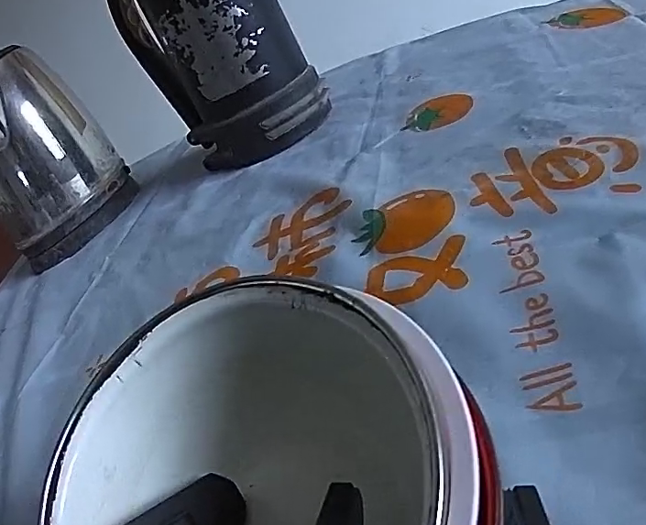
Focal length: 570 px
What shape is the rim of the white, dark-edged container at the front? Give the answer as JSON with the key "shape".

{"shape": "round"}

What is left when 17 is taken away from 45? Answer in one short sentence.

Taking 17 away from 45 leaves 28.

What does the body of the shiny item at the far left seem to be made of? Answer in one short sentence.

It seems to be made of polished metal.

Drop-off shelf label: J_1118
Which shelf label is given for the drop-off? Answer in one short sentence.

The drop-off shelf label is J_1118.

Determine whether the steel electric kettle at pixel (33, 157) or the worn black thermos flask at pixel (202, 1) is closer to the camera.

worn black thermos flask

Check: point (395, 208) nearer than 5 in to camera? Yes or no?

no

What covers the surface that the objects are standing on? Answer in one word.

Tablecloth

